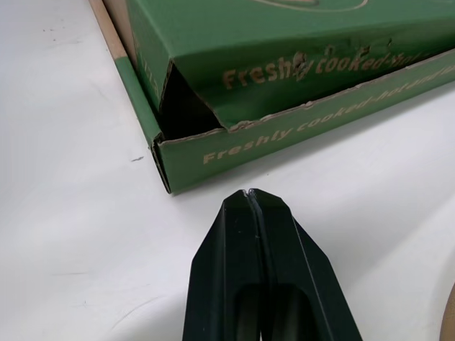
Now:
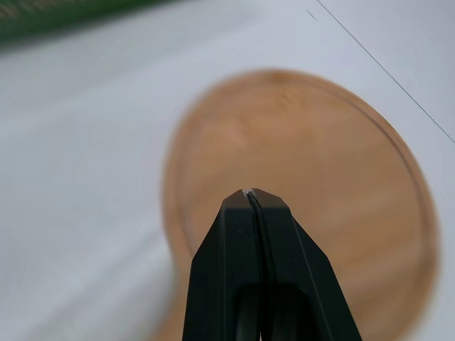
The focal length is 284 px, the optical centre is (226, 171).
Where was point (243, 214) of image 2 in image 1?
on the gripper
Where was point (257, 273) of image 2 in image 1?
on the gripper
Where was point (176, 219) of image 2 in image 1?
out of view
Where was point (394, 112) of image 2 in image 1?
out of view
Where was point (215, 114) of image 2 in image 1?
out of view
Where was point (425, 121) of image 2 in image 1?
out of view
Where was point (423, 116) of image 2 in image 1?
out of view
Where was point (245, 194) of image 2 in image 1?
on the gripper
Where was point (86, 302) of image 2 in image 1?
out of view
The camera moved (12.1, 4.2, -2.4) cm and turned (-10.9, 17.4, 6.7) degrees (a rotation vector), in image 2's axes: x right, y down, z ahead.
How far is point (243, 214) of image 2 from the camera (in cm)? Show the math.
Match in image 1: it moves with the camera, so can't triangulate
Estimated depth ≈ 7.2 cm
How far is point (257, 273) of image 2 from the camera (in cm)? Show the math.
Match in image 1: it moves with the camera, so can't triangulate
Estimated depth ≈ 6.0 cm
